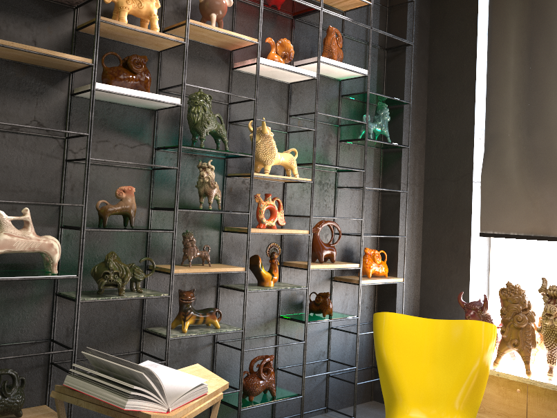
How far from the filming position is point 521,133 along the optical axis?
14.0 ft

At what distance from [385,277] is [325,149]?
1.06 m

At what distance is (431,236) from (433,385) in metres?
1.79

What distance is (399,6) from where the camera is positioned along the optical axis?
471cm

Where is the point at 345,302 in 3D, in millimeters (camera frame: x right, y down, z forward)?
(491, 689, 4523)

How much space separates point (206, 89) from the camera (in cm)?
335

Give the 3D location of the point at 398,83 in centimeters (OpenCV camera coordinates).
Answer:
(93, -97, 470)

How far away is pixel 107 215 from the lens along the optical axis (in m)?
3.09

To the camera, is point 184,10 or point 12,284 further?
point 184,10

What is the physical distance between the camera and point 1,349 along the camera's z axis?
9.70ft

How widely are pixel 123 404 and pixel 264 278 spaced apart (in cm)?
146

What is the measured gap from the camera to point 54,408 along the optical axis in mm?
3132

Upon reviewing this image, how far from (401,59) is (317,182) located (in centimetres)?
125

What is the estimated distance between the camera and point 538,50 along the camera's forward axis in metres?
4.14

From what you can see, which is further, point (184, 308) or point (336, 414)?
point (336, 414)

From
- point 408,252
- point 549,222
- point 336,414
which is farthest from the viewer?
point 408,252

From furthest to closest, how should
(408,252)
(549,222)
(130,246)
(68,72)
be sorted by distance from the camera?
(408,252) → (549,222) → (130,246) → (68,72)

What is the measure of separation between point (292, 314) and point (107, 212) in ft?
5.21

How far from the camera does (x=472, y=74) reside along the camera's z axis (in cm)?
454

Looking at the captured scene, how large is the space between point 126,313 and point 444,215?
253 centimetres

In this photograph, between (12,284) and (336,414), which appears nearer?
(12,284)

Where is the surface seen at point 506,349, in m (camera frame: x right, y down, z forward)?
(1.35, 0.83, 3.62)

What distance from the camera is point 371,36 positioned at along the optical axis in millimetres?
4245
